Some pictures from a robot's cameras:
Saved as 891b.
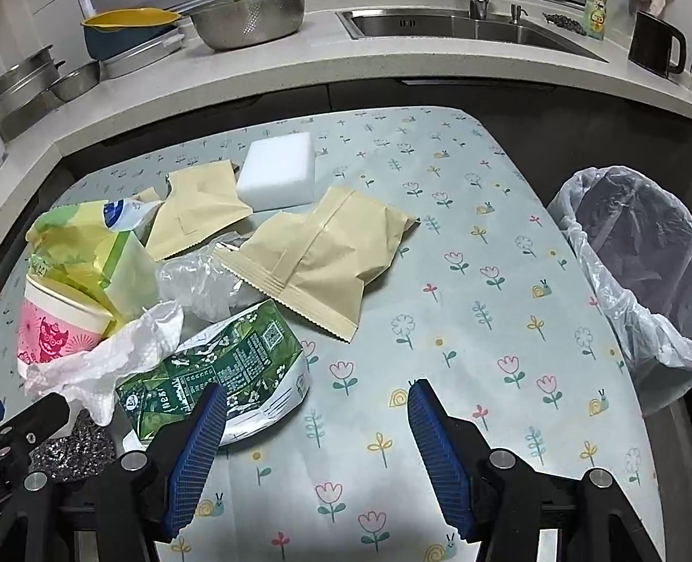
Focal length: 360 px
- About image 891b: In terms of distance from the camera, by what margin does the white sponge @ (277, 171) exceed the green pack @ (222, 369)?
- 12.1 cm
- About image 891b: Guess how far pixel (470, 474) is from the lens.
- 7.2 cm
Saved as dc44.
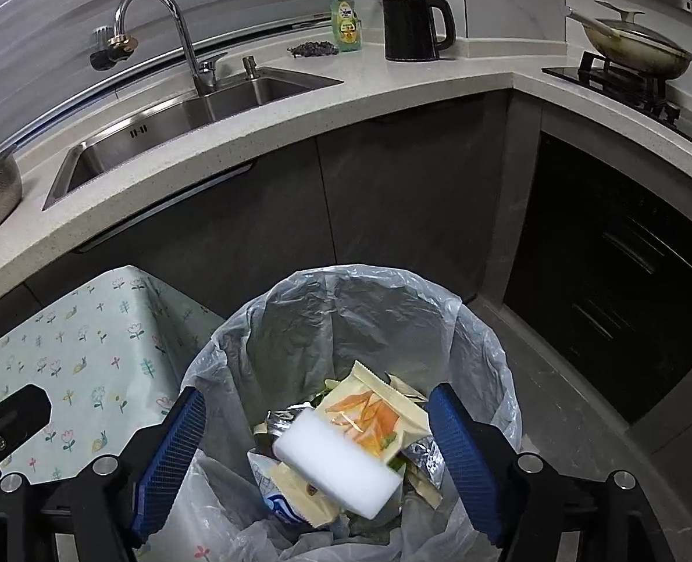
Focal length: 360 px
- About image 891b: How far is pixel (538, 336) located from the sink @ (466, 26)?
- 95.0 cm
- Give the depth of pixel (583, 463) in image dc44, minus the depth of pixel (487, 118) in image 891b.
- 20.8 cm
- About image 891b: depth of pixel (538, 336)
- 22.4 cm
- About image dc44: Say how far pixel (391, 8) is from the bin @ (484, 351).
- 76.7 cm
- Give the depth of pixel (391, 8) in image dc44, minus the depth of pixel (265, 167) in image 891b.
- 30.5 cm
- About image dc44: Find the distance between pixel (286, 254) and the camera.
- 63.0 cm
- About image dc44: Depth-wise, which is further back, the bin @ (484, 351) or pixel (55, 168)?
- pixel (55, 168)
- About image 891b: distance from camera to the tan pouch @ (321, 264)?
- 23.1 cm
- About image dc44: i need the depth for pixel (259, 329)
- 30.3 cm
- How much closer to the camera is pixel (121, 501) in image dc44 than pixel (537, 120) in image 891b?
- 49.8 cm
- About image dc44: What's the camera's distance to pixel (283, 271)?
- 64.8 cm
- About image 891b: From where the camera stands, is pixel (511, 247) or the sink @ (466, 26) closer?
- pixel (511, 247)
